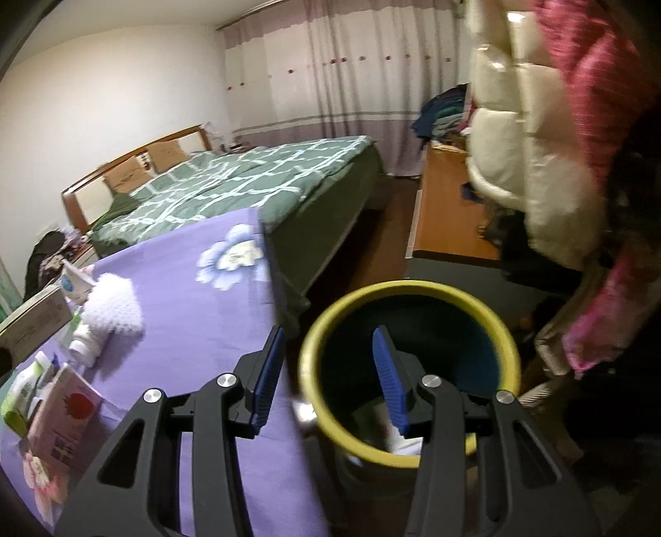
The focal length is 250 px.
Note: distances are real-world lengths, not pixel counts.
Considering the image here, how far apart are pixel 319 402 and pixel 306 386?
0.021 meters

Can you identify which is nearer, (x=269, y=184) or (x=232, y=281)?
(x=232, y=281)

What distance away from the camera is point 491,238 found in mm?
557

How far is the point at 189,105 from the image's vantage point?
7.389 ft

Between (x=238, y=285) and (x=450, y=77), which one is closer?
(x=238, y=285)

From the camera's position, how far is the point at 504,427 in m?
0.049

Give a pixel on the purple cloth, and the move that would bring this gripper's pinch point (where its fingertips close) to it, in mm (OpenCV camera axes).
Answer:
(198, 322), offset (-143, 20, 119)

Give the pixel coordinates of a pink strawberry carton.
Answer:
(66,409)

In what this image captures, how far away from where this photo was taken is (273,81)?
246.1 centimetres

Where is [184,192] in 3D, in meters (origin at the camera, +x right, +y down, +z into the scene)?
(-0.911, -0.493, 1.373)

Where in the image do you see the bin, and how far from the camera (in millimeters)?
(450, 334), 311 millimeters

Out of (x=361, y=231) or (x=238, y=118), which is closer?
(x=361, y=231)

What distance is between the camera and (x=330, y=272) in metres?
1.545

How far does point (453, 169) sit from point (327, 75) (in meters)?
2.164

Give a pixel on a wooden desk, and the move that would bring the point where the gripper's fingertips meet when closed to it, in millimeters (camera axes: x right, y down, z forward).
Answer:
[450, 210], offset (395, -229, 608)

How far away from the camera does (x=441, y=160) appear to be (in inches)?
49.09

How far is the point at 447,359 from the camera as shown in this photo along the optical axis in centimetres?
32.4

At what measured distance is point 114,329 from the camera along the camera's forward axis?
0.244 m

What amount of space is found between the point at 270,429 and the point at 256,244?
25.2 cm

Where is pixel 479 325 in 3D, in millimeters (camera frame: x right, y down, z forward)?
(186, 68, 268)

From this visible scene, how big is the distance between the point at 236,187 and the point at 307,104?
2.053 metres
